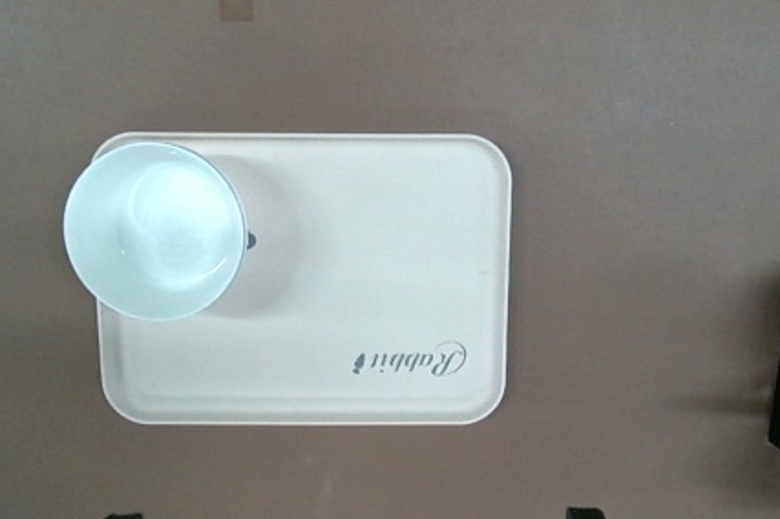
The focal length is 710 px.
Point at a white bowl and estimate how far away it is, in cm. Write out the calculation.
Position in the image: (156, 229)
Edge pixels: (156, 143), (156, 318)
Span in the image = 318 - 143 = 175 px
True span ≈ 11.9 cm
Depth = focal length × true span / span in the image = 710 × 11.9 / 175 = 48.3 cm
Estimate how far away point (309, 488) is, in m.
0.56
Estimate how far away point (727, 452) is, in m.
0.56
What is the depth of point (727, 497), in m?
0.57
